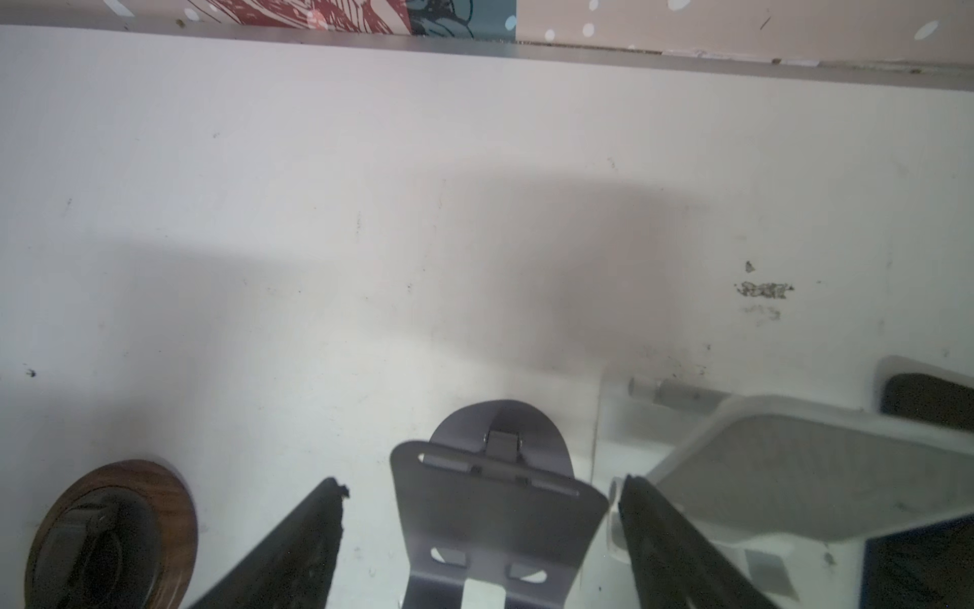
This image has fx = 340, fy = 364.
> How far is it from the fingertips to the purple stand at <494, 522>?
1.3 cm.
